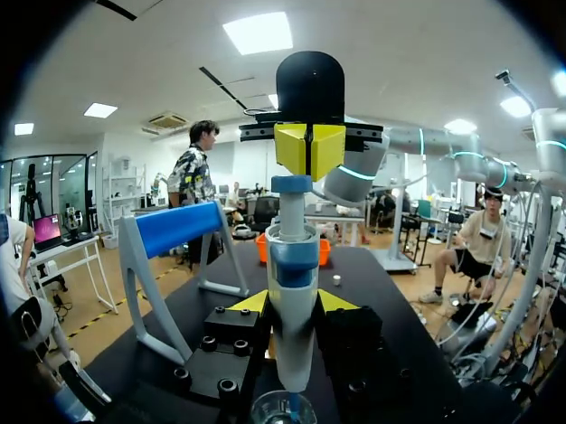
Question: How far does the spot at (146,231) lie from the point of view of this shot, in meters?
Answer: 0.245 meters

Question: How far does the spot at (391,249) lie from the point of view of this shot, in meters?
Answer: 2.377 meters

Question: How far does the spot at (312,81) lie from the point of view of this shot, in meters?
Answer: 0.152 meters

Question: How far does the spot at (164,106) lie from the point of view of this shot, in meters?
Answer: 2.608 meters

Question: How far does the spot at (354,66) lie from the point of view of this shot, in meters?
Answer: 1.786 meters

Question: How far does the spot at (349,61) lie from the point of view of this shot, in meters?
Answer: 1.704 meters

